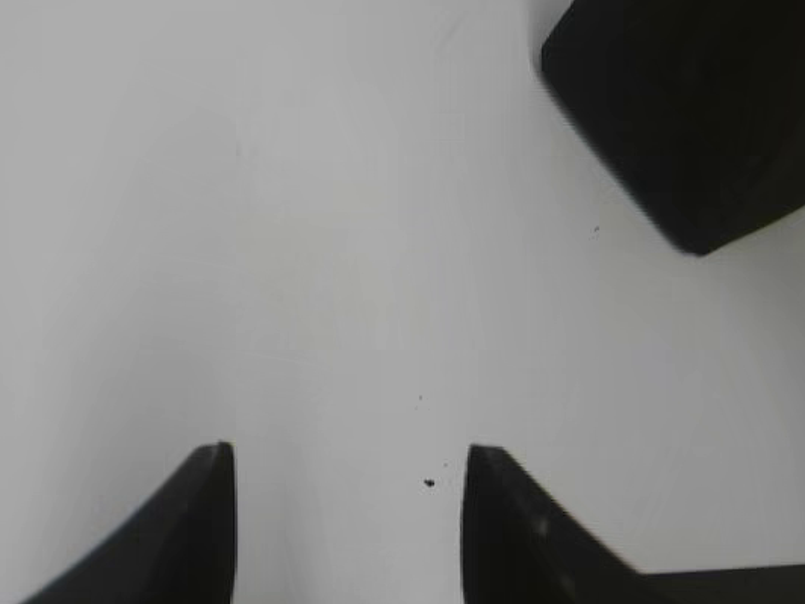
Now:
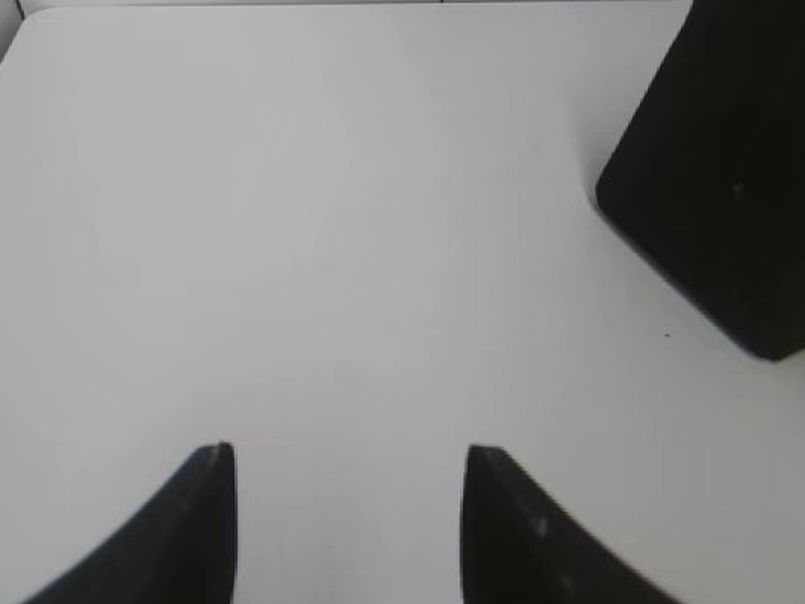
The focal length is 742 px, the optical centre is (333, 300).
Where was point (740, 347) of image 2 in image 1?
[670, 242]
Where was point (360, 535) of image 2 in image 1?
[291, 466]
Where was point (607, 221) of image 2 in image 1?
[550, 93]
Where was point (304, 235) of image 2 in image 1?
[219, 119]
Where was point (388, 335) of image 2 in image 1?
[314, 243]
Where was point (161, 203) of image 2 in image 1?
[48, 79]
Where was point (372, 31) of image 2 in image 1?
out of view
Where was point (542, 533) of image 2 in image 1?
on the gripper
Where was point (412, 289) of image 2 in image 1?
[339, 186]
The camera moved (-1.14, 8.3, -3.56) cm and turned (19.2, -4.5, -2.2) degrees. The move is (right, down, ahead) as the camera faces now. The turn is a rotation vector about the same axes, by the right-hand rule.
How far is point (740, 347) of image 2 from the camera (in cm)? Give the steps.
In image 1: (670, 242)
Lens distortion: small
Without the rotation = (670, 242) rotated by (-19.2, 4.5, 2.2) degrees = (754, 514)
Parallax in y = 514 − 347 = 167 px
Pixels from centre = 514 − 300 = 214 px
Depth = (focal length × move down − pixels from centre × move ahead) ÷ parallax = (742 × 8.3 − 214 × (-3.56)) ÷ 167 = (6158.6 − (-761.84)) ÷ 167 = 6920.44 ÷ 167 = 41.4 cm
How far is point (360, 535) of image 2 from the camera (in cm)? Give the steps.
In image 1: (291, 466)
Lens distortion: small
Without the rotation = (291, 466) rotated by (-19.2, 4.5, 2.2) degrees = (335, 759)
Parallax in y = 759 − 535 = 224 px
Pixels from centre = 759 − 300 = 459 px
Depth = (focal length × move down − pixels from centre × move ahead) ÷ parallax = (742 × 8.3 − 459 × (-3.56)) ÷ 224 = (6158.6 − (-1634.04)) ÷ 224 = 7792.64 ÷ 224 = 34.8 cm
